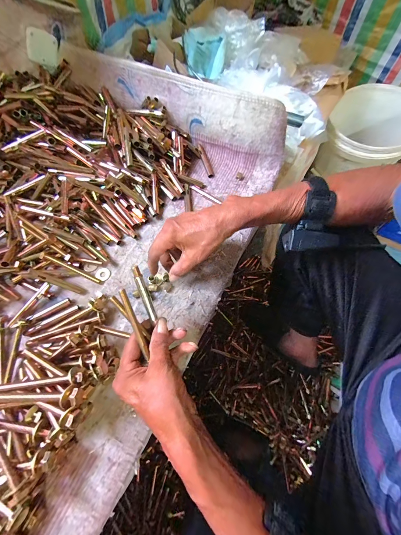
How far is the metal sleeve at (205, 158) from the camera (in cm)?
50.2
